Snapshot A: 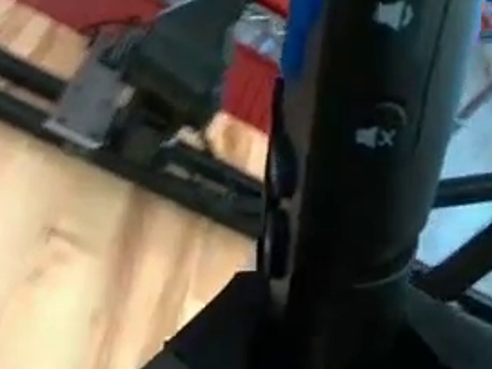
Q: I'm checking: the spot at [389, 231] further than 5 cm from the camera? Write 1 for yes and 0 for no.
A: 1
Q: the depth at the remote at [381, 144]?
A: 6.7 cm.
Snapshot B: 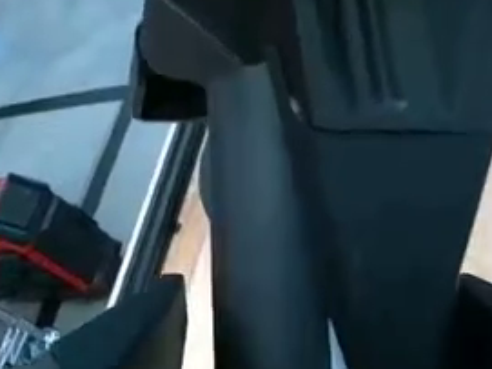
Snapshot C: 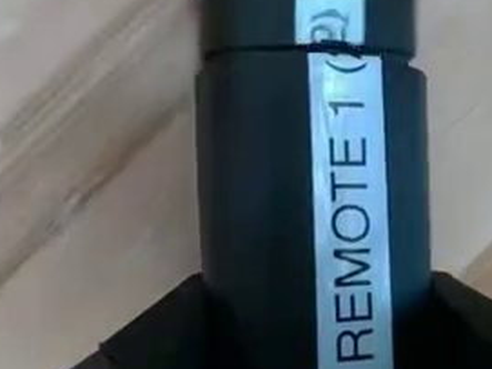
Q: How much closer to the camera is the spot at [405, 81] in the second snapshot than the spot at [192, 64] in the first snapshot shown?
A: 43.8 cm.
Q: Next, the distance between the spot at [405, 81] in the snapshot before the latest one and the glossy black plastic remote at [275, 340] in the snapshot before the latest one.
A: 4.2 cm.
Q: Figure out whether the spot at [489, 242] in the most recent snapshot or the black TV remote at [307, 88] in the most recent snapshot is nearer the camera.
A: The black TV remote at [307, 88] in the most recent snapshot.
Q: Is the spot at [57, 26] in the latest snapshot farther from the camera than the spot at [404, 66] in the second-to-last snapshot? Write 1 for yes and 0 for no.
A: 1
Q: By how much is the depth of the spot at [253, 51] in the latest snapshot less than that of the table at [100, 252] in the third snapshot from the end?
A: 43.3 cm.
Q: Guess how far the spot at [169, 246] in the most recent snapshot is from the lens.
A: 12.3 cm.
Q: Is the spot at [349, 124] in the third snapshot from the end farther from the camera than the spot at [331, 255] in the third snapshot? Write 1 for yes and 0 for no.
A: 0
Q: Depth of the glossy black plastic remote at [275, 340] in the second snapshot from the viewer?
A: 8.7 cm.
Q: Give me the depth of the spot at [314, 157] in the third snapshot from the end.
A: 6.9 cm.
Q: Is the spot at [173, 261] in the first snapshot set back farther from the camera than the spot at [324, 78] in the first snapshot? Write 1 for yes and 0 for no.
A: 1
